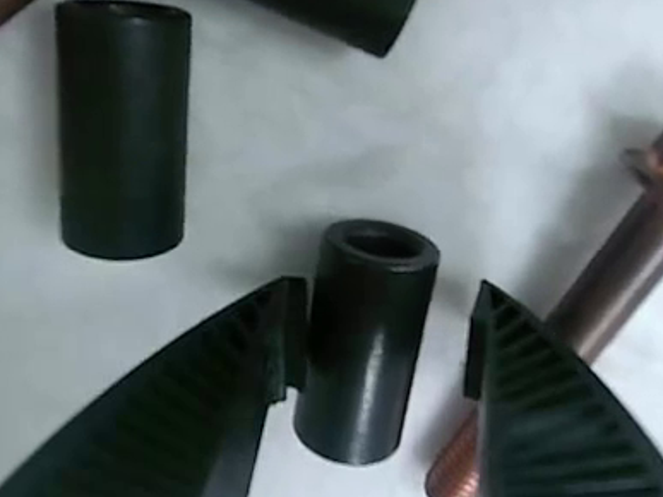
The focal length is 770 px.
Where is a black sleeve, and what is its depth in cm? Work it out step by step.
Pixel: (369, 359)
Endpoints: (334, 460), (386, 224)
Size in pixels = √((386 − 334)² + (460 − 224)²) = 242 px
Actual size ≈ 3.8 cm
Distance = focal length × actual size ÷ size in pixels = 770 × 3.8 ÷ 242 = 12.1 cm
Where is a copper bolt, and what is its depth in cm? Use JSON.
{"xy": [629, 281], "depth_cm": 11.4}
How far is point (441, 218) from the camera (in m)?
0.118
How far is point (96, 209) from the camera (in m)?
0.108
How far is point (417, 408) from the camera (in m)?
0.131
